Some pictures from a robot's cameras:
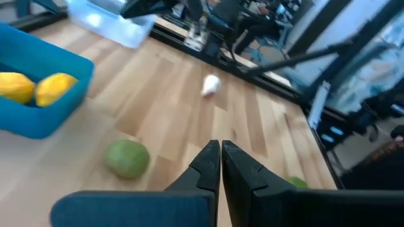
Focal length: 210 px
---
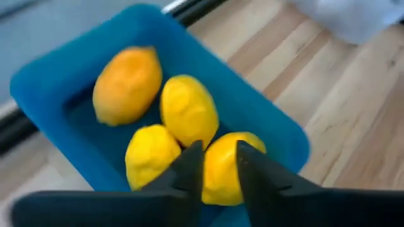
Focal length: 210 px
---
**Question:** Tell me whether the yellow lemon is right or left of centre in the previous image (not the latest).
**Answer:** left

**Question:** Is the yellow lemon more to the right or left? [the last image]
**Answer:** left

